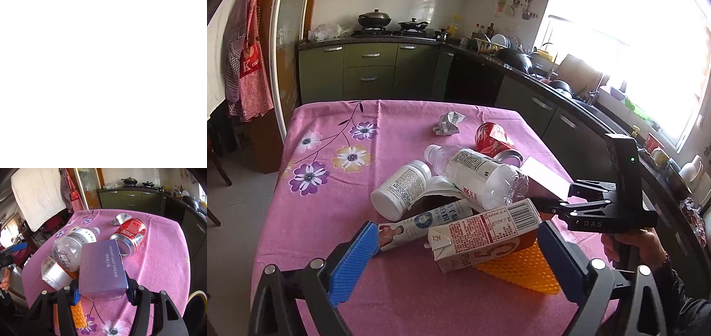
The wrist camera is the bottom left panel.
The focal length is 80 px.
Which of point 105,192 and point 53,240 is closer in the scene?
point 53,240

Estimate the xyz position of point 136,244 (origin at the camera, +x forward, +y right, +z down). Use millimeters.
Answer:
(152, 69, -17)

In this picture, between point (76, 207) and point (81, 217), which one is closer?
point (81, 217)

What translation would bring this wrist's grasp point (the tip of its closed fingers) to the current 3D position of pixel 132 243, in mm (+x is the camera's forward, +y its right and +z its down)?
(17, 57, -55)

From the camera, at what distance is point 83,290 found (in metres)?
0.075

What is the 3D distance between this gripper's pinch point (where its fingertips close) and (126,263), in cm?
7.3

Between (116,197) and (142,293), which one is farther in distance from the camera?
(116,197)

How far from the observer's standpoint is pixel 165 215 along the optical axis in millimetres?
902

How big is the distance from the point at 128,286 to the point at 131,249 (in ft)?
0.301

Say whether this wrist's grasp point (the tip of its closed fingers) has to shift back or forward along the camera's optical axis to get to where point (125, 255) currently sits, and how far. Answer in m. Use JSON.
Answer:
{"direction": "forward", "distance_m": 0.041}

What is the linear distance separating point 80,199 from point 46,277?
4.203ft

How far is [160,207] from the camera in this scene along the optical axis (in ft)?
3.492

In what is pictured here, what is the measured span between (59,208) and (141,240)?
4.147 ft

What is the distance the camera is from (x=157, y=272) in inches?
5.62

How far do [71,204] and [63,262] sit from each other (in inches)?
50.47

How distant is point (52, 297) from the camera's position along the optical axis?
2.42 inches

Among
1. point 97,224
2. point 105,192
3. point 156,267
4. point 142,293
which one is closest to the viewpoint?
point 142,293

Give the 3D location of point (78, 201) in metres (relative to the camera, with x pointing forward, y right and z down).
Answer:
(1.023, -0.379, -0.823)

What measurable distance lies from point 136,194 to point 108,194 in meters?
0.564

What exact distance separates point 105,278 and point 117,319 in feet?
0.317

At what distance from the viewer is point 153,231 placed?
231 millimetres

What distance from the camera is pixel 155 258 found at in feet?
0.544

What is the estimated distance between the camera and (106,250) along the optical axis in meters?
0.104

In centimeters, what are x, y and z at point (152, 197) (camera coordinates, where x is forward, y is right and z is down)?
(101.0, 94.3, -106.1)

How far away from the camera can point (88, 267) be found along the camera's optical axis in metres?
0.091

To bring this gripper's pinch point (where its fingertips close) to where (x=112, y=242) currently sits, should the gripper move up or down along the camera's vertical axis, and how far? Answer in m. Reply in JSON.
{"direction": "up", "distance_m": 0.051}

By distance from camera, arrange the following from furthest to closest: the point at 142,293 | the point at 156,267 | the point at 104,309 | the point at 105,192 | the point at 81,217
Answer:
the point at 105,192 → the point at 81,217 → the point at 156,267 → the point at 104,309 → the point at 142,293
